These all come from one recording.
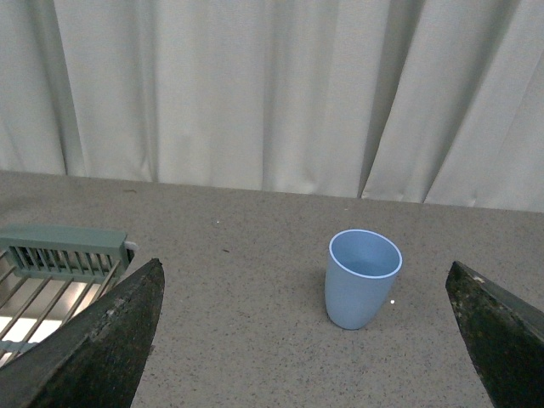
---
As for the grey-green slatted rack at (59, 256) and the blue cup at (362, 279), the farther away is the grey-green slatted rack.
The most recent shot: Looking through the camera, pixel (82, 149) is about 0.64 m away.
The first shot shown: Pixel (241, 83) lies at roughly 0.56 m from the camera.
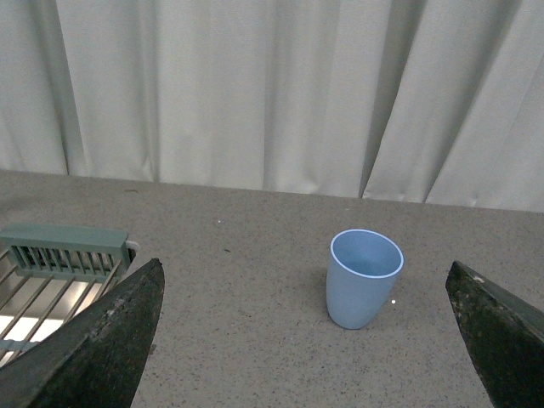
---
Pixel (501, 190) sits 0.64 m from the camera.
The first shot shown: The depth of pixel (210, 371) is 0.36 m.
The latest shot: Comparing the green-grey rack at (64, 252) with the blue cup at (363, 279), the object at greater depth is the green-grey rack.
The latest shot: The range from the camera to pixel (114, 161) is 0.65 m.
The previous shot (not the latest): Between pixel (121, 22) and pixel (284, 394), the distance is 0.57 m.
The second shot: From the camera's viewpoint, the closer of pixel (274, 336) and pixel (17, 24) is pixel (274, 336).
